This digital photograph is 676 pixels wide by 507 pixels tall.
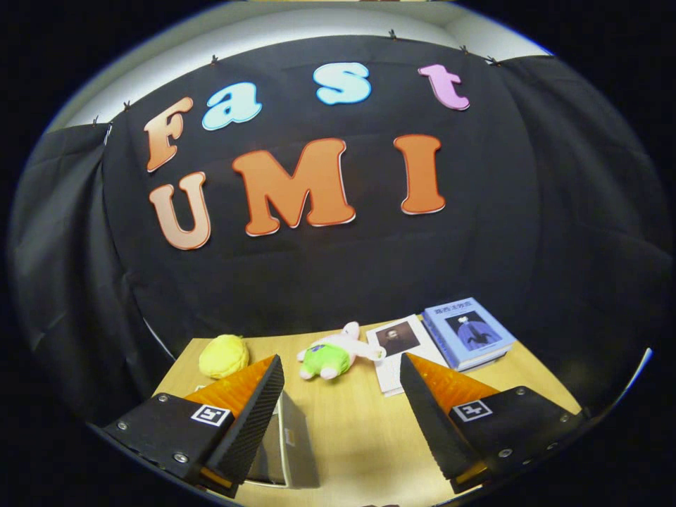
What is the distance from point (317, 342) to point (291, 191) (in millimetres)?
513

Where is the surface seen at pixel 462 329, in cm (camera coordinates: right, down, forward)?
(30.9, 21.4, 48.2)

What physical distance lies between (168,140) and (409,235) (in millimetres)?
1023

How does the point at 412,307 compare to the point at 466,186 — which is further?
the point at 412,307

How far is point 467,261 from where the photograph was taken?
0.767 meters

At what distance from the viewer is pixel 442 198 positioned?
0.704m

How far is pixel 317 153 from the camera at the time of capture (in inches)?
26.01

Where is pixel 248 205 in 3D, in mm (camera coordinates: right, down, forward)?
(-294, -181, 706)

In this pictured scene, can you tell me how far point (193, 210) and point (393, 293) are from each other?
31.64 inches

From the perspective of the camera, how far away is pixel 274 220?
0.720 meters

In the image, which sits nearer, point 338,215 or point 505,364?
point 505,364

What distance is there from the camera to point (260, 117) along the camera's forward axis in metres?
0.618

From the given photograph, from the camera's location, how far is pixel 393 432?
1.039 ft

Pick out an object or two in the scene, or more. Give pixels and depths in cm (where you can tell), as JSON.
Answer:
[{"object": "blue book", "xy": [466, 332], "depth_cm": 47.0}, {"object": "wooden table", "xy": [348, 436]}]

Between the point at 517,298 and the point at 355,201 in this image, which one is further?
the point at 517,298

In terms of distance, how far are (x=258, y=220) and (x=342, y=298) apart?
422 millimetres

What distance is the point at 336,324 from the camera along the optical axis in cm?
83.6

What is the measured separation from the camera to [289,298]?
0.802 m
